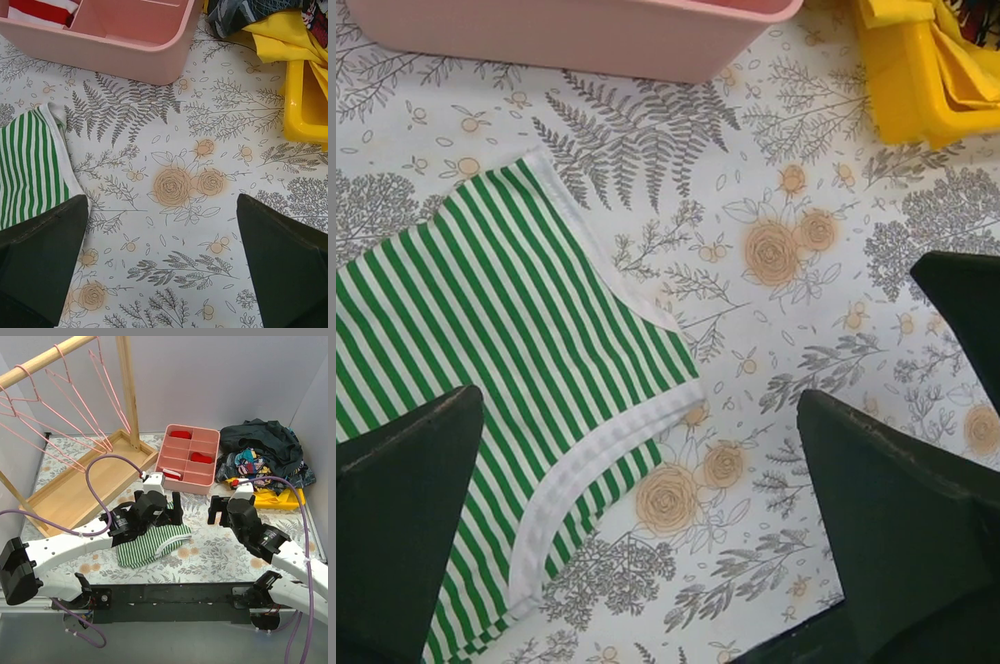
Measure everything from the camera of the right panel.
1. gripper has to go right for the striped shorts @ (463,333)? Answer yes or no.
No
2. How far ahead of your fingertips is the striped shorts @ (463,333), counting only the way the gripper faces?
10.1 cm
